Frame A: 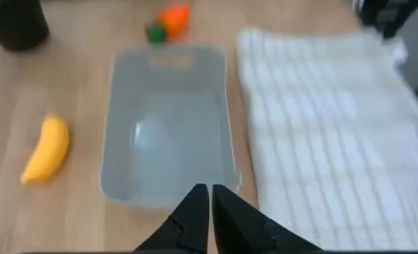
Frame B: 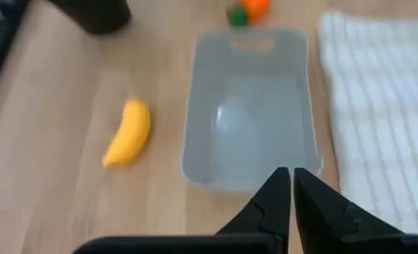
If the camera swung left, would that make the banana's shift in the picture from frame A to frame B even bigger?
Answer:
yes
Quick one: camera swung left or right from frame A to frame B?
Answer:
left
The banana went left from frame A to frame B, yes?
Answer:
no
